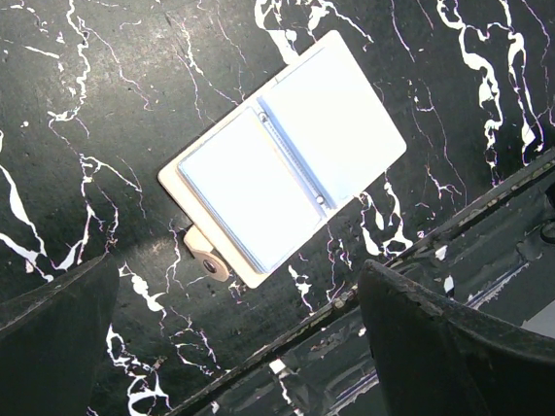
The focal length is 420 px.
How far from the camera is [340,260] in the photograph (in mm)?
321

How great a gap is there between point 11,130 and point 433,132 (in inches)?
11.61

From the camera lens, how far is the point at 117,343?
0.261 metres

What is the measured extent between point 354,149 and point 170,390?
0.692 feet

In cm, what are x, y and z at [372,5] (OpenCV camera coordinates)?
(6.7, -14.3, 30.4)

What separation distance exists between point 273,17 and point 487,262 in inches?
10.93

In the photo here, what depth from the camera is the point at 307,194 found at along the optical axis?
0.964 feet

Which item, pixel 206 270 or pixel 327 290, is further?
pixel 327 290

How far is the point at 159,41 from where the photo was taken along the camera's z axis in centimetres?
24.9

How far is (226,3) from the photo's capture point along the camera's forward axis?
26.2cm

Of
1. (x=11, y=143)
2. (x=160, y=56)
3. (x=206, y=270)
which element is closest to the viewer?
(x=11, y=143)

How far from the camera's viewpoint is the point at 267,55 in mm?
277

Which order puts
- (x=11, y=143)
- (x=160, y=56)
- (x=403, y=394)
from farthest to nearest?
(x=160, y=56)
(x=11, y=143)
(x=403, y=394)

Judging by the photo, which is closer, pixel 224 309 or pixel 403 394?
pixel 403 394

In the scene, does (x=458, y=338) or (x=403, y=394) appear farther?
(x=403, y=394)

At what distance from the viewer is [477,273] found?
15.08 inches

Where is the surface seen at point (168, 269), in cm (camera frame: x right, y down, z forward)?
(-7.1, 4.0, 26.9)

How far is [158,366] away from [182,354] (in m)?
0.017

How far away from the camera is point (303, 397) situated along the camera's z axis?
12.87 inches

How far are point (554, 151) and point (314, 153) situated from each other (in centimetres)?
24.9

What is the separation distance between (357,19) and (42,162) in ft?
0.750

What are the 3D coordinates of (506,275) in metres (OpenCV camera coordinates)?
(0.206, 0.061, 0.396)

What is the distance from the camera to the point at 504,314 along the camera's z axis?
1.306ft
